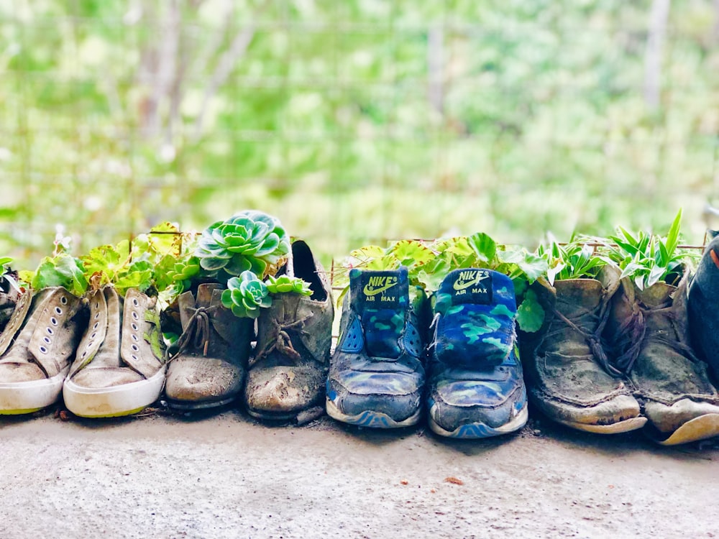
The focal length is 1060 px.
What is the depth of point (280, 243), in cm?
109.9
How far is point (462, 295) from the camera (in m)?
1.028
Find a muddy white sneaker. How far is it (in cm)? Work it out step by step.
Location: (117, 356)
Edge pixels: (101, 417), (134, 289)
Apparent span = sqrt((134 - 101)**2 + (417 - 289)**2) = 132 px
True span ~ 12.9 cm
Depth = focal length * true span / apparent span = 1060 * 12.9 / 132 = 103.6 cm
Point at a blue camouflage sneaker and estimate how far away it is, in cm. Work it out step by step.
Location: (476, 358)
Edge pixels: (473, 269), (477, 437)
Apparent span = sqrt((477 - 473)**2 + (437 - 269)**2) = 168 px
True span ~ 15.9 cm
Depth = focal length * true span / apparent span = 1060 * 15.9 / 168 = 100.3 cm
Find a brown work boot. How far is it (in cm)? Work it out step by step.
Location: (292, 345)
Edge pixels: (277, 418), (309, 249)
Apparent span = sqrt((309 - 277)**2 + (418 - 249)**2) = 172 px
True span ~ 17.2 cm
Depth = focal length * true span / apparent span = 1060 * 17.2 / 172 = 106.0 cm
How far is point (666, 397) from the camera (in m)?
0.976
